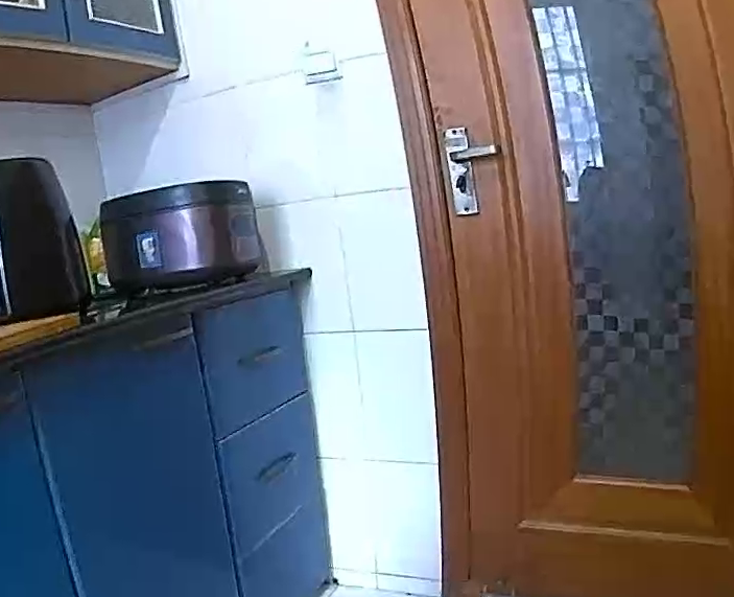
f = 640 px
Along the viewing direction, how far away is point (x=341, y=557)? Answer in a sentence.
I'd say 5.0 ft.

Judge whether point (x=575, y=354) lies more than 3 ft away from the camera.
Yes.

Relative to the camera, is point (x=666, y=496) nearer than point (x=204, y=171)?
Yes.

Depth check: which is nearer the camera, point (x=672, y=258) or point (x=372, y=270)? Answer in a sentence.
Point (x=672, y=258) is closest.

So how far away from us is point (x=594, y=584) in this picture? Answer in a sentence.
It's roughly 4.2 ft from the lens.

